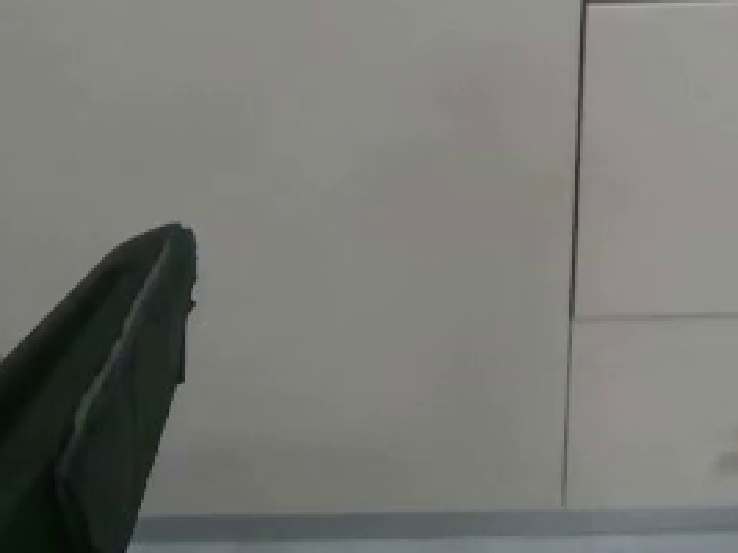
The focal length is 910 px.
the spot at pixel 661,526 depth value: 0.753 m
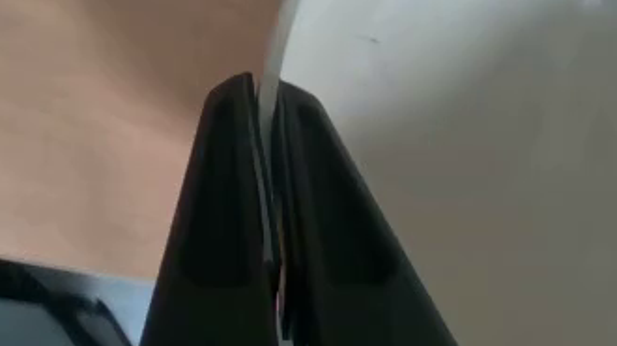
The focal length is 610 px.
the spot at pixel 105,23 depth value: 0.128 m
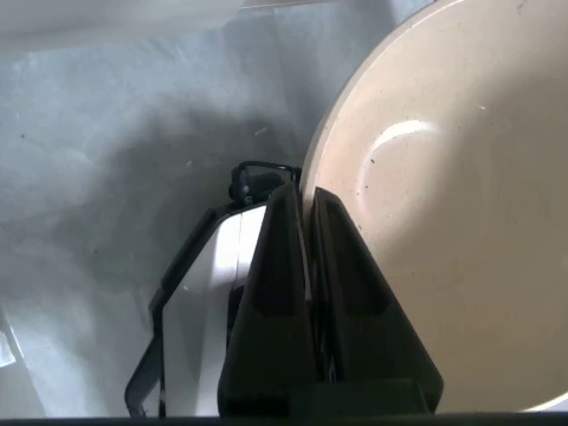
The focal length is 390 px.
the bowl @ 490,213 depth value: 0.187 m
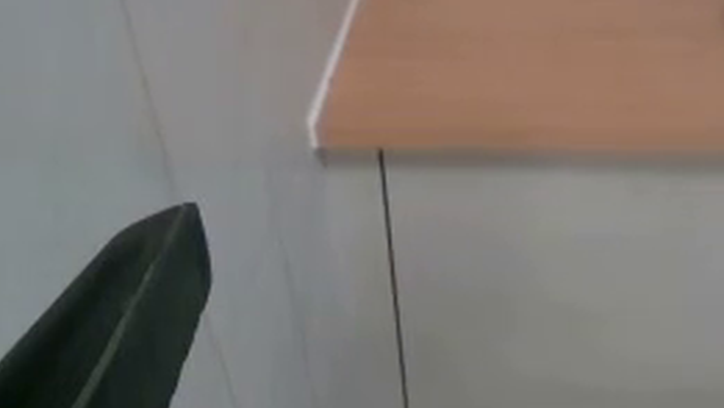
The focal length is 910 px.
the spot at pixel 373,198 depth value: 0.512 m
